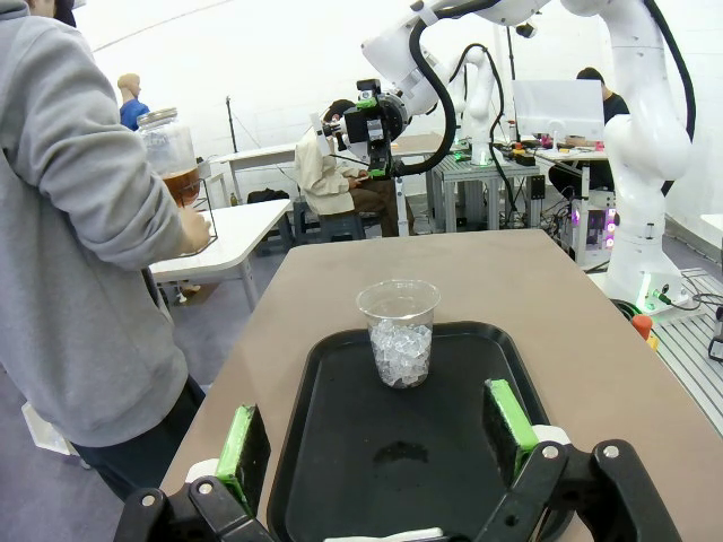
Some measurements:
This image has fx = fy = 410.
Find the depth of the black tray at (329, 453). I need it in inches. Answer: 15.2 in
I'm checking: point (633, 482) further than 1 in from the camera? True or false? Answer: true
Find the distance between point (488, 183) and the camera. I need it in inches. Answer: 86.2 in
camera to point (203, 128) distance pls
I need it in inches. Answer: 136.7 in
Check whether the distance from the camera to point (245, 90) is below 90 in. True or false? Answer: false
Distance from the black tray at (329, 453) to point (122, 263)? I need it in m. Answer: 0.314 m
